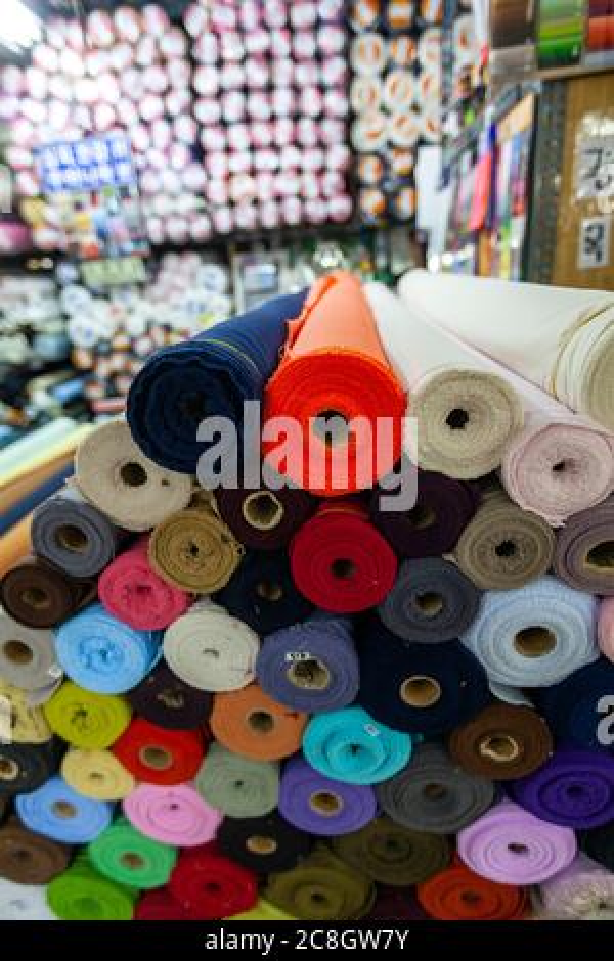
Of the pair the cream fabric roll at <445, 393> and the black fabric roll at <418, 681>, the one farther out is the black fabric roll.
Between the black fabric roll at <418, 681> and the orange fabric roll at <336, 391>, the distance is 46.2 cm.
The true width of the cream fabric roll at <445, 393> is 13.3 cm.
Width-wise, the light blue fabric roll at <535, 632> comes in at 18.3 cm.
